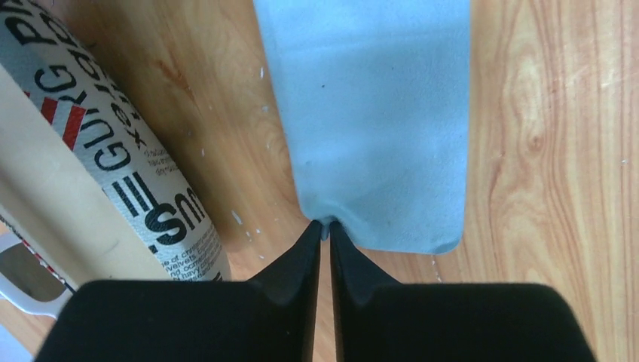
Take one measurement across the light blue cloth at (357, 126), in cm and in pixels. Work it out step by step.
Real span ≈ 6.9 cm
Endpoints: (283, 126), (467, 126)
Span in the image = 467 − 283 = 184 px
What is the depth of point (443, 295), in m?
0.03
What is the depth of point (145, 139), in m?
0.14
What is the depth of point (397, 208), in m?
0.13
